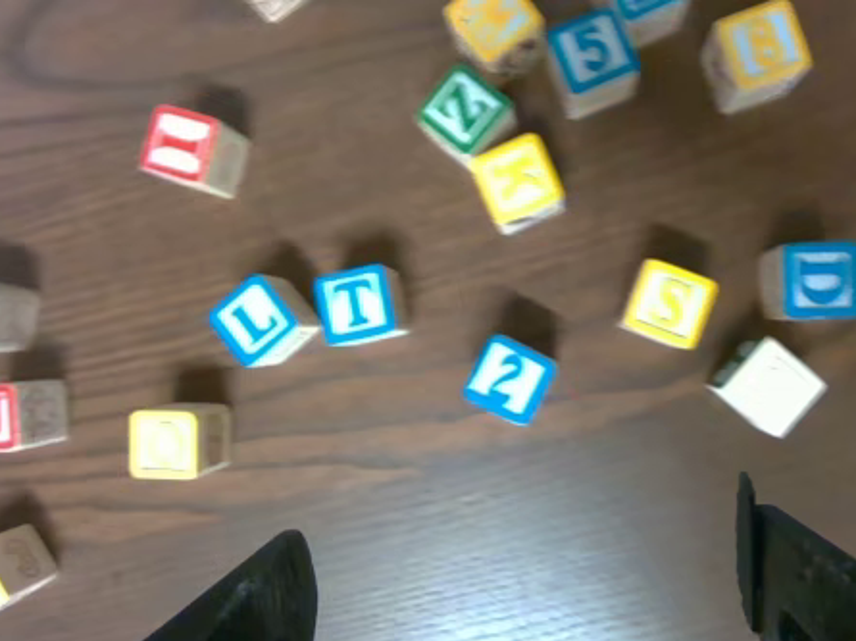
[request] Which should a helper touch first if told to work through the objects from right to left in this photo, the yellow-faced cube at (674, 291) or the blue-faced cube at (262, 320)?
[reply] The yellow-faced cube
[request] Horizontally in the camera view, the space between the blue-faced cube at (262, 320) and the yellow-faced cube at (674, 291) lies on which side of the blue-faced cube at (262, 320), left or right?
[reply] Right
